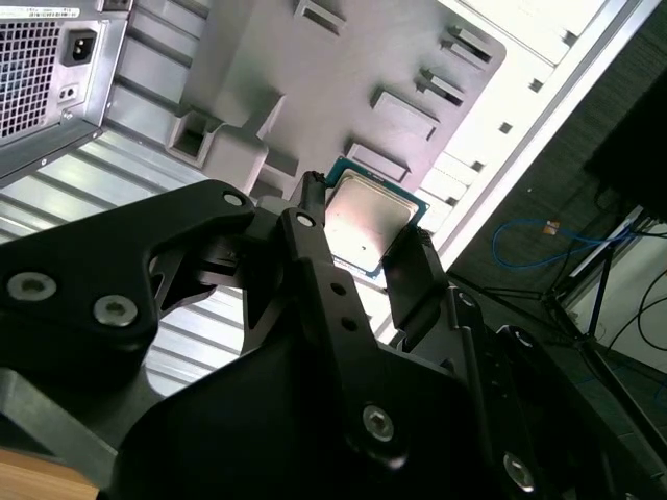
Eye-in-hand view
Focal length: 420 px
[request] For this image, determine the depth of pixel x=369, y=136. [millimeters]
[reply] Approximately 354 mm.
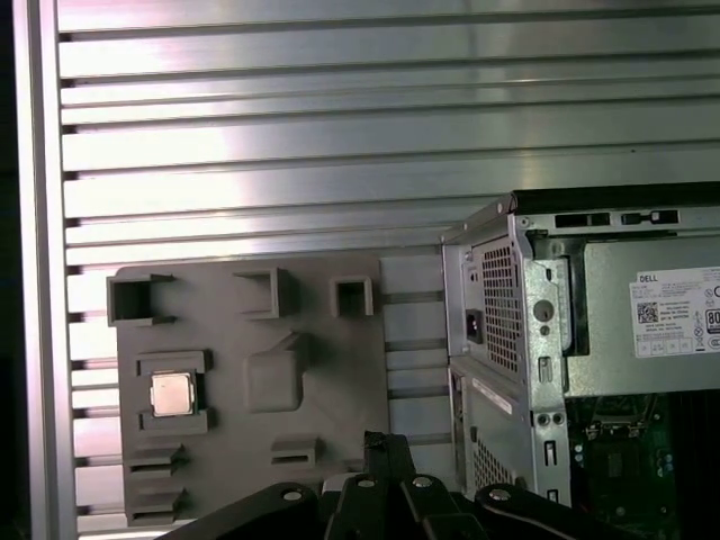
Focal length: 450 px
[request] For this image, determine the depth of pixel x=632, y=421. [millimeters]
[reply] Approximately 356 mm.
